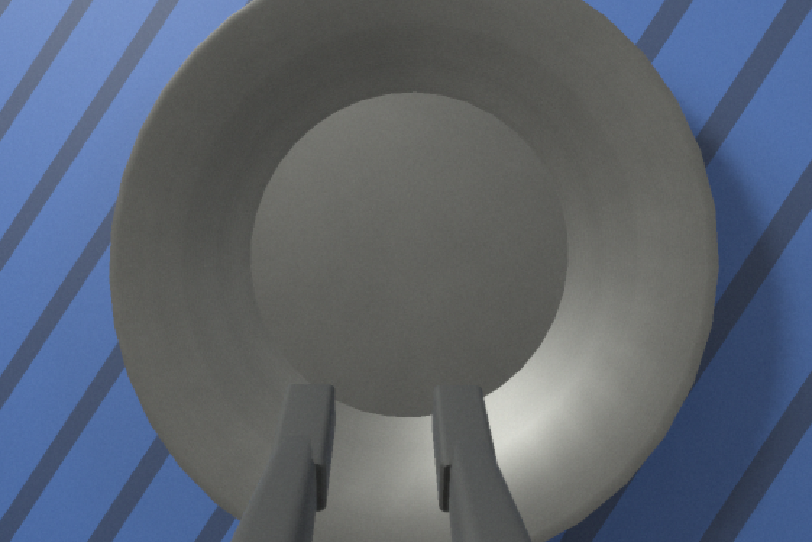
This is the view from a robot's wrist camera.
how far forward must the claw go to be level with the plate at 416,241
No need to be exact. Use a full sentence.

Along where the gripper points, the separation between its tips and the plate at 416,241 is 5 inches.

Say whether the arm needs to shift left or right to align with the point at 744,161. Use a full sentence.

The side of the gripper that the point at 744,161 is on is the right.

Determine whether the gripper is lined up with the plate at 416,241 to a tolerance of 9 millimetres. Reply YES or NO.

NO

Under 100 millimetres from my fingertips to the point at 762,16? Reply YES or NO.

NO

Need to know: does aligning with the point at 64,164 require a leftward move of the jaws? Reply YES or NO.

YES

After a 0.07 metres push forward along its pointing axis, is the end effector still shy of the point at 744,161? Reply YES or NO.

YES

